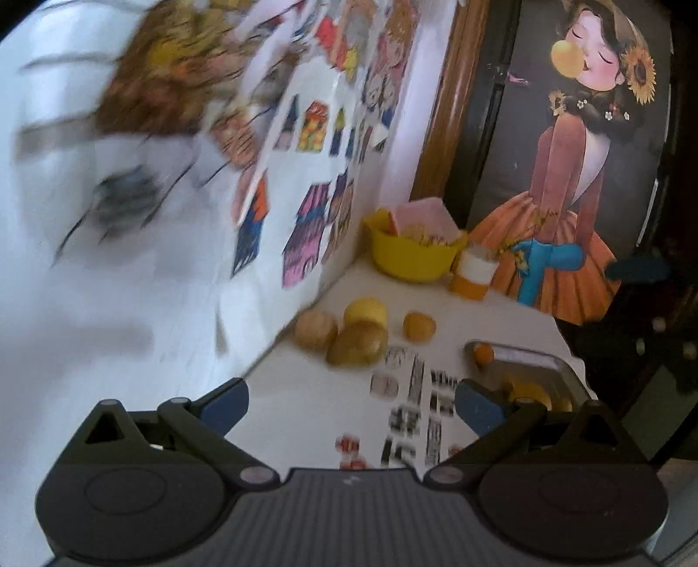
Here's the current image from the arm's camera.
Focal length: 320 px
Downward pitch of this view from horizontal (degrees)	24
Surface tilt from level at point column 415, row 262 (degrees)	68
